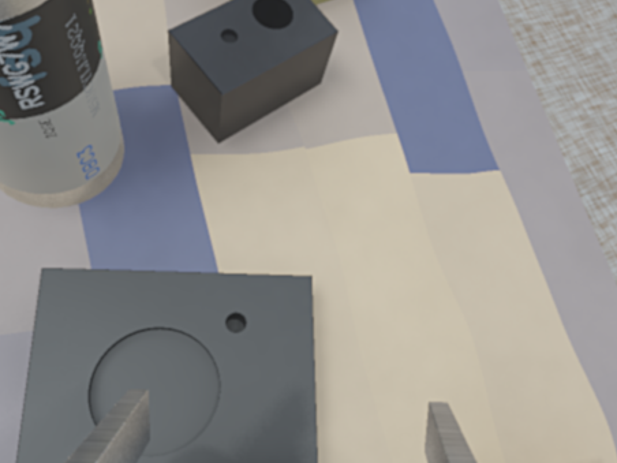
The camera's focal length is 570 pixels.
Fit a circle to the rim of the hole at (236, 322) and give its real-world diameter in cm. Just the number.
0.9
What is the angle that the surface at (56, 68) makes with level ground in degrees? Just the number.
90
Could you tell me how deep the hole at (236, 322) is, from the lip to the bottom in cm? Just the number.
1.3
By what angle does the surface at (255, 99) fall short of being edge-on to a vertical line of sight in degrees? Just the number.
0
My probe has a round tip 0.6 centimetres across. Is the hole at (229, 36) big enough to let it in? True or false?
True.
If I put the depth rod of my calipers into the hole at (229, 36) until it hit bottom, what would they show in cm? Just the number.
0.4
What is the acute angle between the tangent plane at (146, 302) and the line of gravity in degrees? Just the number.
90
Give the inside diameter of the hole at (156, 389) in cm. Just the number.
5.1
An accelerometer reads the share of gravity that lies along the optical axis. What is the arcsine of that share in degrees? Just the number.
65
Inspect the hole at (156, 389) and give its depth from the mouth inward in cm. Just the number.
0.5
